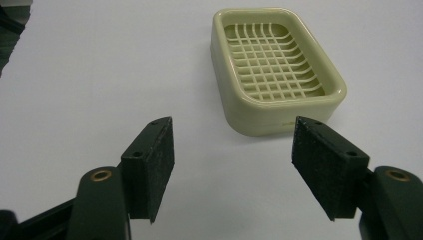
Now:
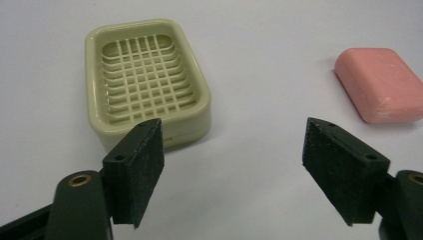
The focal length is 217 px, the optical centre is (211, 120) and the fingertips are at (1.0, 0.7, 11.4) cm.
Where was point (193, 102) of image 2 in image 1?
[317, 91]
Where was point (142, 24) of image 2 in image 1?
[262, 11]
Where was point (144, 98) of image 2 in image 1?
[269, 81]
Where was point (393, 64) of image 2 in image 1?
out of view
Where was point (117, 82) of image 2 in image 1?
[241, 62]
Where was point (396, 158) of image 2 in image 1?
out of view
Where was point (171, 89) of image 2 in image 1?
[293, 76]
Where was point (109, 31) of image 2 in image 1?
[231, 14]
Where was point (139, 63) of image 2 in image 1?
[258, 48]
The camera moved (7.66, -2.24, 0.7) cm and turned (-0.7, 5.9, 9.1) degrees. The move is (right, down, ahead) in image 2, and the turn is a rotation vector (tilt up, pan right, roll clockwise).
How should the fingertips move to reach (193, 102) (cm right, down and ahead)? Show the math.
In image 1: (317, 91)
Lens distortion: small
Corrected for the turn = (317, 91) rotated by (0.7, -5.9, -9.1) degrees = (285, 76)
Shift in x = 285 - 193 = 92 px
Pixels from centre = 285 - 211 = 74 px
Depth = (focal length * move right - pixels from centre * move ahead) / shift = (217 * 7.66 - 74 * 0.7) / 92 = (1662.22 - 51.8) / 92 = 1610.42 / 92 = 17.5 cm
Right of the camera = (x - centre x) * depth / focal length = (193 - 211) * 17.5 / 217 = -1.5 cm
Down from the camera = (y - centre y) * depth / focal length = (102 - 120) * 17.5 / 217 = -1.5 cm
Offset = (right, down, depth) - fingertips = (-1.5, -1.5, 17.5) - (1.0, 0.7, 11.4) = (-2.5, -2.2, 6.1) cm
Between the fingers? no
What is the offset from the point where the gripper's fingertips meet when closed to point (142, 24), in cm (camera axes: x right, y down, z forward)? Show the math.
In image 1: (262, 11)
Lens distortion: small
Corrected for the turn = (262, 11) rotated by (0.7, -5.9, -9.1) degrees = (221, 4)
Shift in x = 221 - 142 = 79 px
Pixels from centre = 221 - 211 = 10 px
Depth = (focal length * move right - pixels from centre * move ahead) / shift = (217 * 7.66 - 10 * 0.7) / 79 = (1662.22 - 7) / 79 = 1655.22 / 79 = 21.0 cm
Right of the camera = (x - centre x) * depth / focal length = (142 - 211) * 21.0 / 217 = -6.7 cm
Down from the camera = (y - centre y) * depth / focal length = (24 - 120) * 21.0 / 217 = -9.3 cm
Offset = (right, down, depth) - fingertips = (-6.7, -9.3, 21.0) - (1.0, 0.7, 11.4) = (-7.7, -10.0, 9.6) cm
Between the fingers? no
